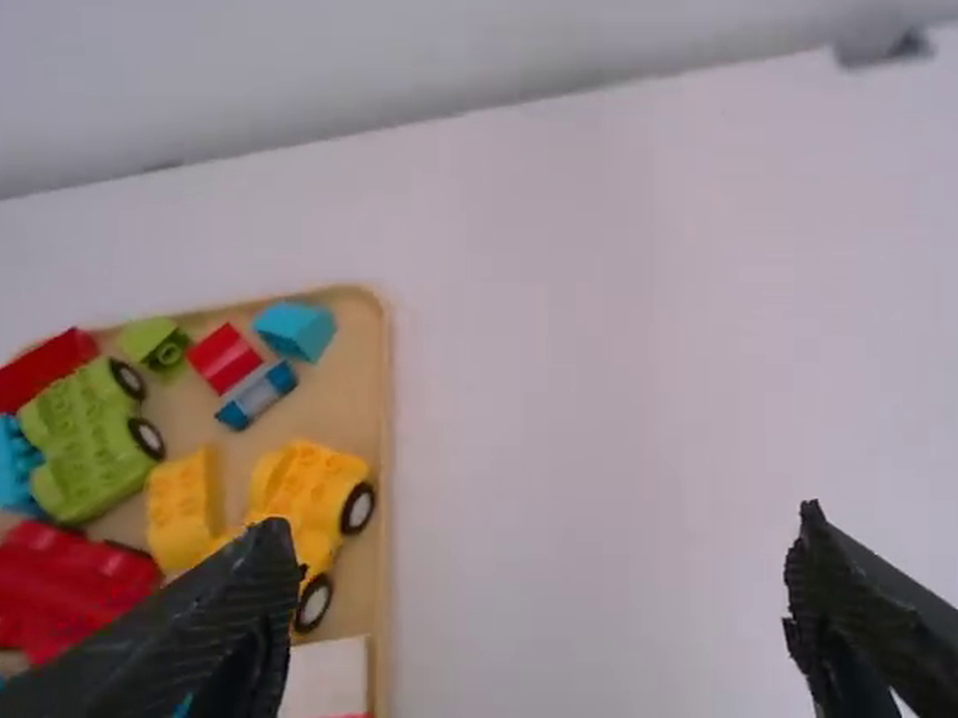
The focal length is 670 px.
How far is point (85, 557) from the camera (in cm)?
33.8
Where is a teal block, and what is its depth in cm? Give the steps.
Pixel: (300, 330)
Edge pixels: (254, 322), (332, 338)
Size in the image = √((332 - 254)² + (338 - 322)²) = 80 px
Physical size ≈ 4.6 cm
Distance from the camera = focal length × physical size / size in the image = 670 × 4.6 / 80 = 38.5 cm
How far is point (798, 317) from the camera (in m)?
0.378
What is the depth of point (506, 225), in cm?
44.6
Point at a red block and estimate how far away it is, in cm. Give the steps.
Pixel: (223, 356)
Edge pixels: (202, 375), (246, 340)
Size in the image = √((246 - 202)² + (375 - 340)²) = 56 px
Physical size ≈ 3.1 cm
Distance from the camera = focal length × physical size / size in the image = 670 × 3.1 / 56 = 37.1 cm
